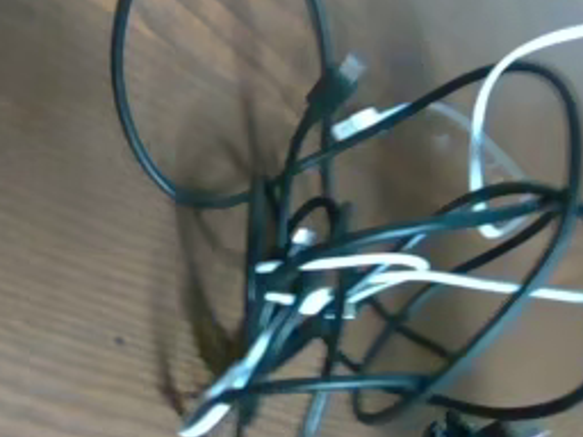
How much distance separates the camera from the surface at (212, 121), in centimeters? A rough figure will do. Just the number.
32
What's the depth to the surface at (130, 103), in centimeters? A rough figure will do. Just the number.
29
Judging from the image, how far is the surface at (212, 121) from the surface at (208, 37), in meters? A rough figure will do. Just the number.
0.04
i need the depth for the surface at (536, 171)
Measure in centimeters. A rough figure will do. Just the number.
55
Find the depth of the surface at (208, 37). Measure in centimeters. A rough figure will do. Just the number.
32
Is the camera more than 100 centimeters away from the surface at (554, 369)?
Nope.
